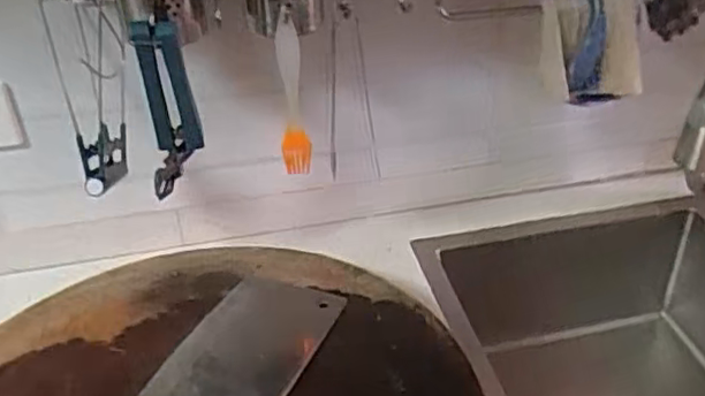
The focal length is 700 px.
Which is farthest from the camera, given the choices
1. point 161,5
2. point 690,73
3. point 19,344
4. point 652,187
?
point 652,187

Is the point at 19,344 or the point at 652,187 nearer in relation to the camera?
the point at 19,344

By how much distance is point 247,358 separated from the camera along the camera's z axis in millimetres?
809

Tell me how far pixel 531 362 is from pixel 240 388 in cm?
40.0

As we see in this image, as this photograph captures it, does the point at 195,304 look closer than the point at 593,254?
Yes

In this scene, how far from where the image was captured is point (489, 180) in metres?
0.939

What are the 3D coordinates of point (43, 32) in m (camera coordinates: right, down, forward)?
(-0.289, -0.155, 0.672)

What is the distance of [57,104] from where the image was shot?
0.746 m

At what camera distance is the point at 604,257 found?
0.920m

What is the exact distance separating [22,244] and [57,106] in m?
0.212

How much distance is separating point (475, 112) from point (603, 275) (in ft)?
0.991

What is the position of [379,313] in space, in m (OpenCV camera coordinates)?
(0.027, 0.112, 0.681)

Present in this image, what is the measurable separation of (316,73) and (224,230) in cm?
27.3

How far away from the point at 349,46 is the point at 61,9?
0.262 metres

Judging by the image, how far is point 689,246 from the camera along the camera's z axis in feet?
3.045

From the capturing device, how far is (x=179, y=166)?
0.675m

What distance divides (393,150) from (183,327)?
0.353 metres

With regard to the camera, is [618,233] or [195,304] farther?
[618,233]

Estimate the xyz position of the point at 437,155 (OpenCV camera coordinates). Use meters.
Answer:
(0.110, -0.055, 0.900)

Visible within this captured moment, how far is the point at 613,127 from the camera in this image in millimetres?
903

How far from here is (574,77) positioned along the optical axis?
681 millimetres

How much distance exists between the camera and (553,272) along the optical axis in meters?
0.931

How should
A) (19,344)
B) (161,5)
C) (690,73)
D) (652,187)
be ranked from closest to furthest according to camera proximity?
(161,5) < (19,344) < (690,73) < (652,187)
